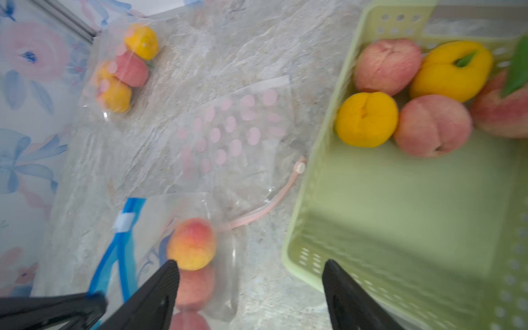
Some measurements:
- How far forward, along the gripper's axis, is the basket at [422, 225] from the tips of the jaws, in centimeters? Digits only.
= 11.3
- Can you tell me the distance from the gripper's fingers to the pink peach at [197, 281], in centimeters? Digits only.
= 18.0
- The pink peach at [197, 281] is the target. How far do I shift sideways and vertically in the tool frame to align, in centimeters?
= left 7.1 and down 14.1
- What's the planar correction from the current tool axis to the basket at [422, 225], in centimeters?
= right 21.0 and down 7.6
